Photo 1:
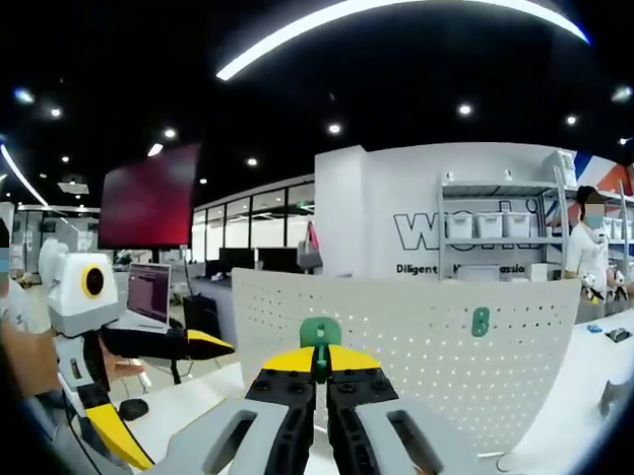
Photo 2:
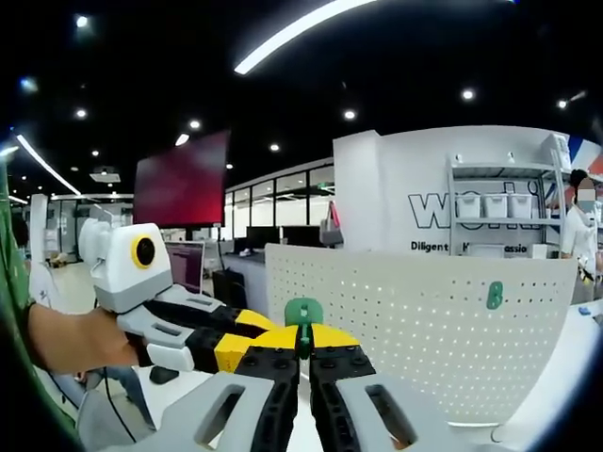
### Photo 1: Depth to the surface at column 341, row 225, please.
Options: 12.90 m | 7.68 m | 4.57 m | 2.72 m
2.72 m

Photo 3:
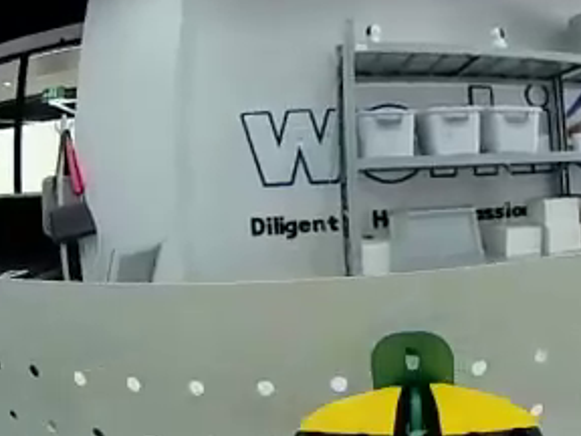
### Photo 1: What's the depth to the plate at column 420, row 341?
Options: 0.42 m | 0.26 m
0.26 m

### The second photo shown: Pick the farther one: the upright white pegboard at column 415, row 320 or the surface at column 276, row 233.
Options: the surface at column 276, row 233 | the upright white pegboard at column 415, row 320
the surface at column 276, row 233

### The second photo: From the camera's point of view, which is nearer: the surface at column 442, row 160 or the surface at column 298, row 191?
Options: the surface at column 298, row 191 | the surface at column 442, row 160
the surface at column 442, row 160

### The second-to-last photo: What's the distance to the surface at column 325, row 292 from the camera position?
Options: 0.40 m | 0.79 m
0.40 m

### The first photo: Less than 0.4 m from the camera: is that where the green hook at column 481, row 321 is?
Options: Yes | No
Yes

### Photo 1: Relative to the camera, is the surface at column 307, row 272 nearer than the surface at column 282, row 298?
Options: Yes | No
No

